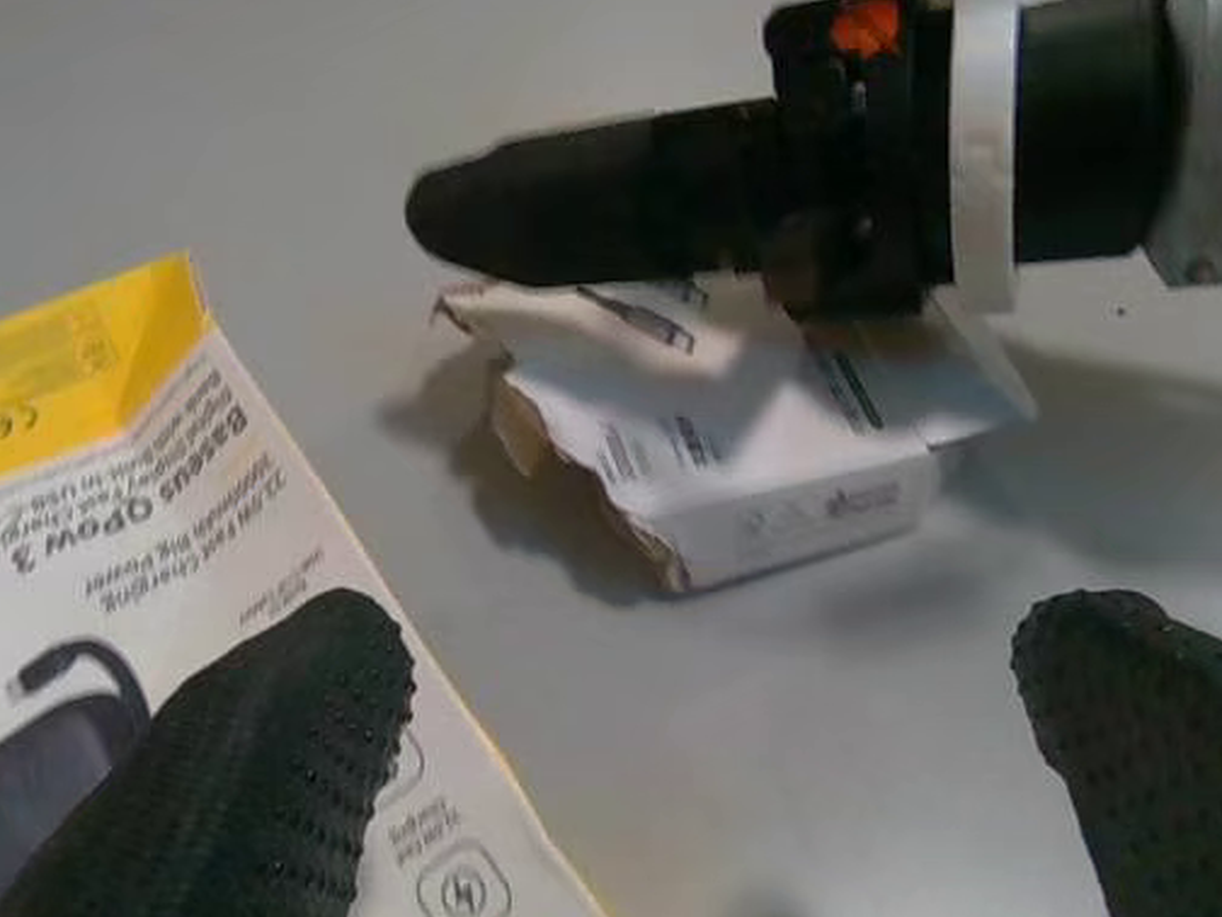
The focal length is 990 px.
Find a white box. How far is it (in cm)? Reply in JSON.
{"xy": [786, 457], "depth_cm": 20.4}
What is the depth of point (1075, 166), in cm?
16.8
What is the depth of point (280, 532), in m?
0.17
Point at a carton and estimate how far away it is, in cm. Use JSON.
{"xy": [83, 483], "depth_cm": 18.4}
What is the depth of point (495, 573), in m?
0.21
